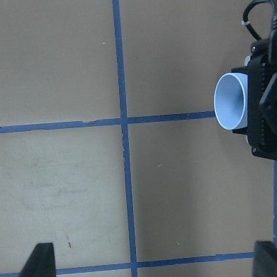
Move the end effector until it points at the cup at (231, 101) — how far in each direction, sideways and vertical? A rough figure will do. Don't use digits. right twelve centimetres and up seven centimetres
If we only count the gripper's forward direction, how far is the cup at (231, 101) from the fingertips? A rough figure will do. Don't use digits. thirty centimetres
